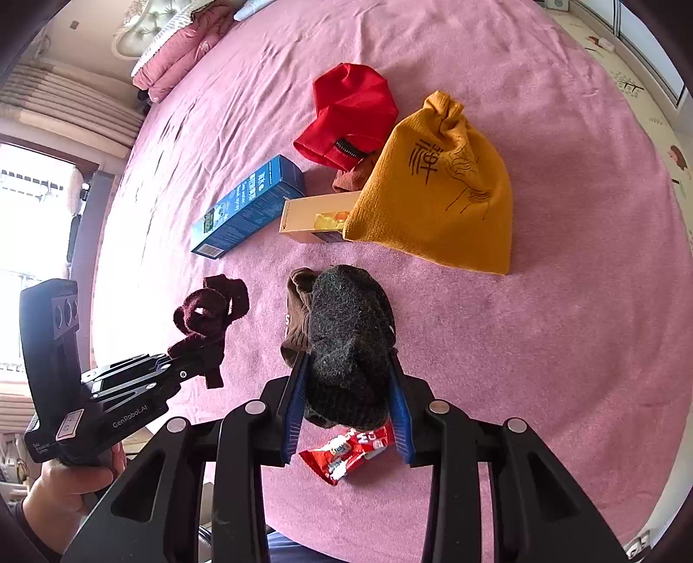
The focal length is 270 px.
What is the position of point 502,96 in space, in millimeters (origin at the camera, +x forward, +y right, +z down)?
(190, 169, -209)

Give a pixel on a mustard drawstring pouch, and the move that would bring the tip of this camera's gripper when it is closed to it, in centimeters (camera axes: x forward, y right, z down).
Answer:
(438, 191), offset (3.5, 6.2, -10.4)

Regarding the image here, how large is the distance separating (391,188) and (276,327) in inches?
7.71

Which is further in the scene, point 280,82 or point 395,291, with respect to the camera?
point 280,82

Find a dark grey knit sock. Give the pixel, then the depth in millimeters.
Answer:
[351, 338], 103 millimeters

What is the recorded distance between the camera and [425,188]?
16.4cm

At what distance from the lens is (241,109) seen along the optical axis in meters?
0.41

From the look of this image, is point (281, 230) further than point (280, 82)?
No

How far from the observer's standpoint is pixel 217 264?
0.36 meters

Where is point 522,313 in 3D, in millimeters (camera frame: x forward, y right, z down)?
(170, 136, 17)

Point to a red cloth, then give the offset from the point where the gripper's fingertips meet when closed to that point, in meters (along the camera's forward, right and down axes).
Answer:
(351,117), offset (0.050, 0.004, -0.175)

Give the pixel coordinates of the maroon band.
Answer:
(208, 312)

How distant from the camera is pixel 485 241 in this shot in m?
0.16

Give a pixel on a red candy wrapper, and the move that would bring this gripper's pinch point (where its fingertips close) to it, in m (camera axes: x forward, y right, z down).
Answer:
(347, 451), offset (0.074, 0.001, 0.103)

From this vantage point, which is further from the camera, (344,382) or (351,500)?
(351,500)

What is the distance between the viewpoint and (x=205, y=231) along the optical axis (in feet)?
1.01

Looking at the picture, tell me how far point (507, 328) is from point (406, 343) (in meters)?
0.08

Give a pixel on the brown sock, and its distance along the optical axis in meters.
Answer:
(297,321), 0.249 meters

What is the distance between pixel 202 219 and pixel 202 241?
37mm

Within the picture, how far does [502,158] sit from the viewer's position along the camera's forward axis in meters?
0.19

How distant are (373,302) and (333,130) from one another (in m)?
0.15

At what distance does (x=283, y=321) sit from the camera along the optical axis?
0.28 meters

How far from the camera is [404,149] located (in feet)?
0.53
